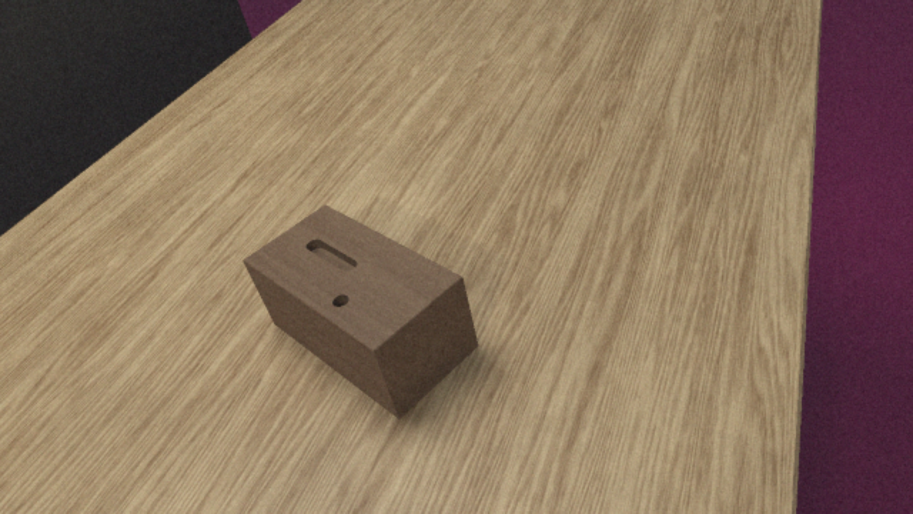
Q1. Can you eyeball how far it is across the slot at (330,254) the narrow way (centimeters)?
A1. 1.0

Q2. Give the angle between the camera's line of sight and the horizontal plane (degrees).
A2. 40

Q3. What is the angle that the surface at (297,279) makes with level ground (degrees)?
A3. 0

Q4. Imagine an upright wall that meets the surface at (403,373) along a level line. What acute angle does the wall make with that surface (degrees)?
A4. 0

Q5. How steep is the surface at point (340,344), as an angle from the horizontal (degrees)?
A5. 90

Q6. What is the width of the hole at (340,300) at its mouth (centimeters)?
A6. 0.9

